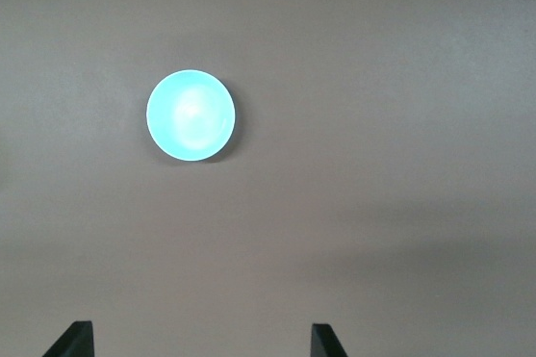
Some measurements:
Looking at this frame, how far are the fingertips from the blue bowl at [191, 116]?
417 mm away.

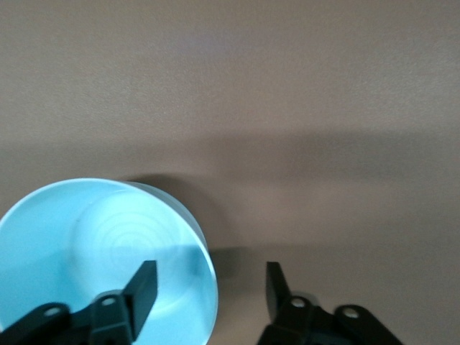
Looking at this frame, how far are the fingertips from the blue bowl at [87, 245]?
85 mm away.

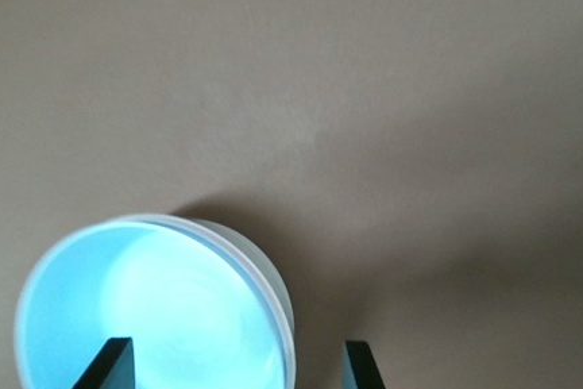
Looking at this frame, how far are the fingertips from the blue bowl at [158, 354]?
113 mm away.

